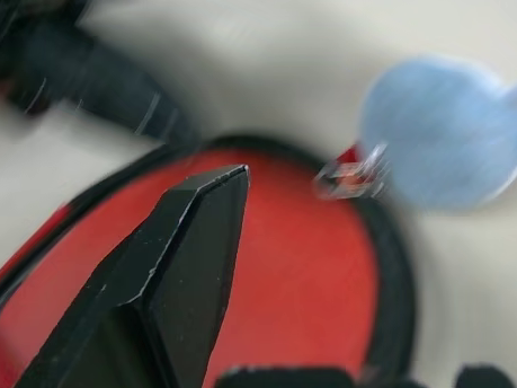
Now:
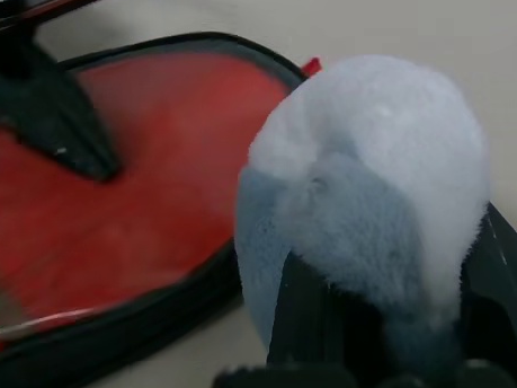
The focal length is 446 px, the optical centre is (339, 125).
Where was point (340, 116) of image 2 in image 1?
moved
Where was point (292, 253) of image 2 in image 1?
on the gripper
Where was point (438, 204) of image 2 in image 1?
out of view
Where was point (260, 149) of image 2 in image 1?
moved
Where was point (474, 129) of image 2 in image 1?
moved
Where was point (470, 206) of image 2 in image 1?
moved
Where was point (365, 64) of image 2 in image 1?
moved
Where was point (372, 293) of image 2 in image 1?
out of view
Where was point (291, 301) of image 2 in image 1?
on the gripper
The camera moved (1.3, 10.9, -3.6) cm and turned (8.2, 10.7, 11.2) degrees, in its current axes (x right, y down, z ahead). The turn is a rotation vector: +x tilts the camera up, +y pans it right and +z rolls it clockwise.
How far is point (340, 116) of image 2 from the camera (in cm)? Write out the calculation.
In image 1: it moved, so can't triangulate
Depth by eye ≈ 7.7 cm
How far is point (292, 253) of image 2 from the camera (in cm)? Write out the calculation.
In image 1: it moves with the camera, so can't triangulate
Depth by eye ≈ 6.8 cm
